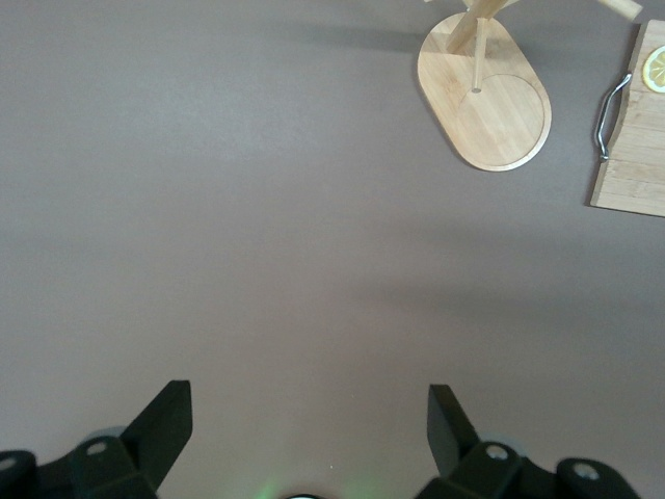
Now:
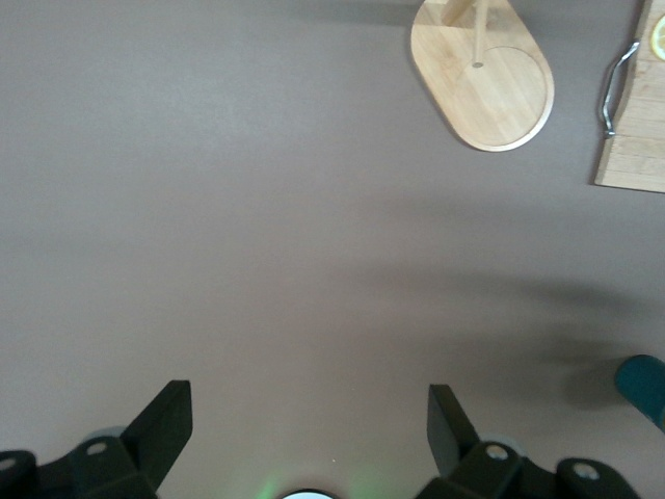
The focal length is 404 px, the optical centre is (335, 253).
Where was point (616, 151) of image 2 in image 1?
[610, 174]
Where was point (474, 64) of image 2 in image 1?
[473, 90]
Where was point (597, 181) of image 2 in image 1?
[593, 202]
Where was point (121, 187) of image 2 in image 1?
[141, 193]
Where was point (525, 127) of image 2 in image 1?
[523, 149]
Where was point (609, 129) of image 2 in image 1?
[604, 154]
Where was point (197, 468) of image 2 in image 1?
[198, 468]
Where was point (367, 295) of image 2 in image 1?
[369, 304]
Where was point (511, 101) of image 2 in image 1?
[511, 124]
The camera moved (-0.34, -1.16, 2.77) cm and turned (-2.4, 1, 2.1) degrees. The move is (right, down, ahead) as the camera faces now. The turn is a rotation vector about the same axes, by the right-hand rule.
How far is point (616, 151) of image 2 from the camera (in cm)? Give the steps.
In image 1: (610, 174)
Lens distortion: small
Without the rotation = (610, 174) rotated by (2.4, -1, -2.1) degrees = (599, 147)
Disparity in x = 599 - 616 = -17 px
Pixels from centre = 599 - 335 = 264 px
Depth = (focal length · move right - pixels from centre · move ahead) / disparity = (404 · (-0.34) - 264 · 2.77) / (-17) = (-137.36 - 731.28) / (-17) = -868.64 / (-17) = 51.1 cm
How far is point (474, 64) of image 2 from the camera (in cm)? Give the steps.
In image 1: (473, 90)
Lens distortion: small
Without the rotation = (473, 90) rotated by (2.4, -1, -2.1) degrees = (461, 66)
Disparity in x = 461 - 474 = -13 px
Pixels from centre = 461 - 335 = 126 px
Depth = (focal length · move right - pixels from centre · move ahead) / disparity = (404 · (-0.34) - 126 · 2.77) / (-13) = (-137.36 - 349.02) / (-13) = -486.38 / (-13) = 37.4 cm
